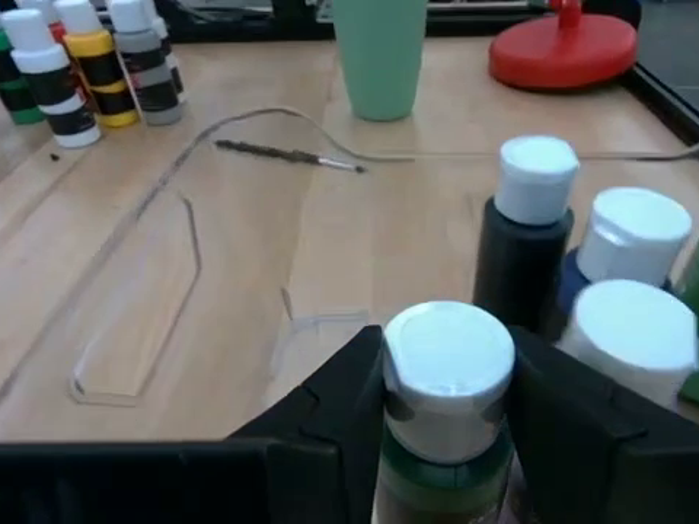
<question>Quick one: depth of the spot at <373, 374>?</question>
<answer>0.082 metres</answer>
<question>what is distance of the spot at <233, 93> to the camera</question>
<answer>0.498 metres</answer>
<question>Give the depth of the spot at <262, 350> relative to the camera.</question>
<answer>0.238 metres</answer>
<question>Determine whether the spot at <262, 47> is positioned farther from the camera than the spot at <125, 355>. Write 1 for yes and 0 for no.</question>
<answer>1</answer>
